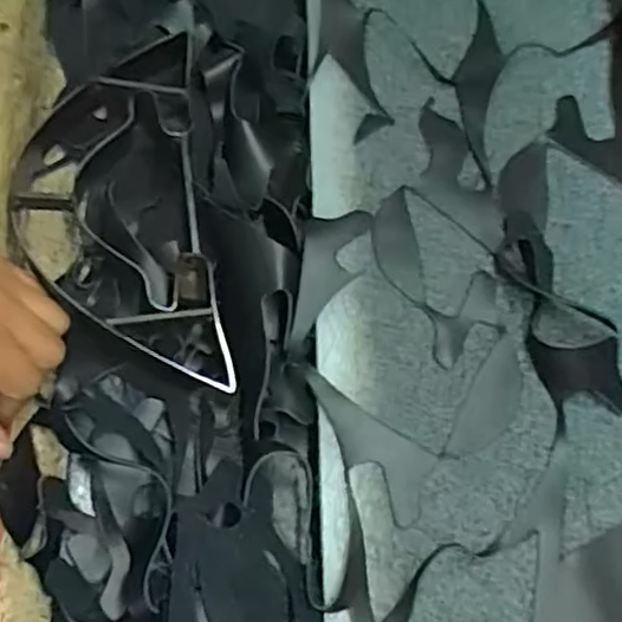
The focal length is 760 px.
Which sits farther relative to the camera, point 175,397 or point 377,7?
point 377,7

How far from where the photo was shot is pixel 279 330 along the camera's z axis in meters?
0.473

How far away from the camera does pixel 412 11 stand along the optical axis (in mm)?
546

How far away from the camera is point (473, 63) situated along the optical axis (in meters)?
0.538

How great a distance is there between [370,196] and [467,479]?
19.1cm

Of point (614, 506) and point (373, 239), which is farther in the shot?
point (373, 239)

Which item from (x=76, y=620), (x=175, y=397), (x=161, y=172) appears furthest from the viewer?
(x=161, y=172)

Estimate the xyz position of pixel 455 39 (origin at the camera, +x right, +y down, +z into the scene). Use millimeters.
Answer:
(104, -194, 545)

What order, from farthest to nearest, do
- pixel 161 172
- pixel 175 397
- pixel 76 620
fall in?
pixel 161 172, pixel 175 397, pixel 76 620

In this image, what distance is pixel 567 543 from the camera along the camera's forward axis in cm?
41.5

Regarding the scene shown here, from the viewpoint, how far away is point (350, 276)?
47.7 cm

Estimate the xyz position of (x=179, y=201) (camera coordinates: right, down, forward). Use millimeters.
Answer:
(-89, -74, 512)

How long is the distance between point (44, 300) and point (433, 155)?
0.265 m

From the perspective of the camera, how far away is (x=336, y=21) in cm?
54.0

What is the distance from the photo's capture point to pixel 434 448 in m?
0.435

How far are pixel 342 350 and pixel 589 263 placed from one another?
0.169m

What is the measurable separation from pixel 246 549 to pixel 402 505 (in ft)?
0.296

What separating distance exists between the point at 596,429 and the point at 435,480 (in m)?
0.100

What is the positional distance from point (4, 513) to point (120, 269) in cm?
16.2

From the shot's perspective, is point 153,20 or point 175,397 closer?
point 175,397

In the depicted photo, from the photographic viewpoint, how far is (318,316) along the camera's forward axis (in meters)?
0.468

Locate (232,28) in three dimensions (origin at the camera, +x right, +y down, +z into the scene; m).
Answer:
(-0.058, -0.209, 0.567)

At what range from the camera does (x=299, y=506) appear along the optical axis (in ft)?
1.492
